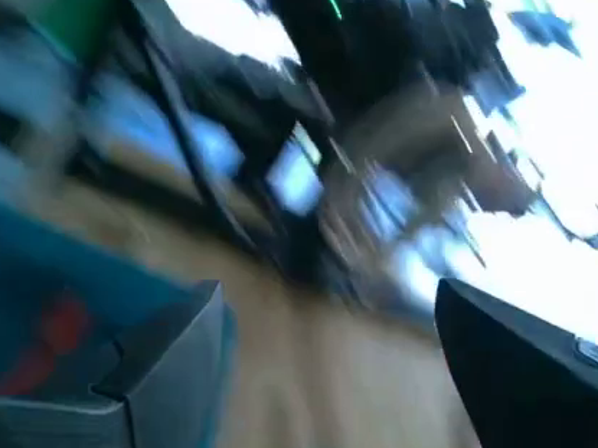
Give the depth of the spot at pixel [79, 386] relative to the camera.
6.0 centimeters
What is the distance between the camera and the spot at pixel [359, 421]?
52.0 centimeters
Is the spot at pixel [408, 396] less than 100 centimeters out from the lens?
yes
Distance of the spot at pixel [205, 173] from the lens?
63.3 centimeters
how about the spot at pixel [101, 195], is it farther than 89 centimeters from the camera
no
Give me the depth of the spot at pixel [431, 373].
66.9 centimeters
